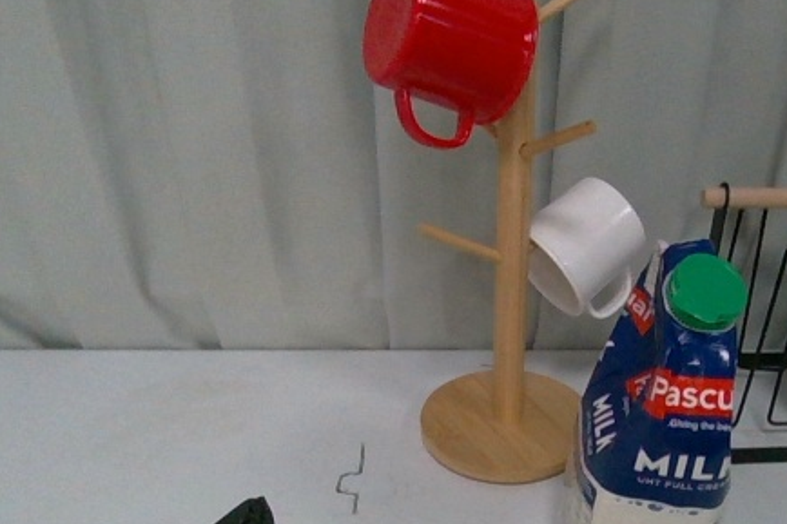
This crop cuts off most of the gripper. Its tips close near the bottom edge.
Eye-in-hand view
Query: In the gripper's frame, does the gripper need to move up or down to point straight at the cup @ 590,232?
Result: For pointing at the cup @ 590,232, the required vertical shift in the gripper's own frame is down.
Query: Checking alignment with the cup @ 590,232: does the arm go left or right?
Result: In the photo, the cup @ 590,232 is found to the right of the gripper.
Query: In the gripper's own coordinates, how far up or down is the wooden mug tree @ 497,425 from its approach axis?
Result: For the arm to point straight at the wooden mug tree @ 497,425, its up/down shift in the end effector's frame is 0.235 m down.
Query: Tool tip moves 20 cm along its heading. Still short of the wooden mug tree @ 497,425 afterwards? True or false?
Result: true
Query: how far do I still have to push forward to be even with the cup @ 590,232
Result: The forward offset of the cup @ 590,232 from the gripper's fingertips along the approach axis is 0.362 m.
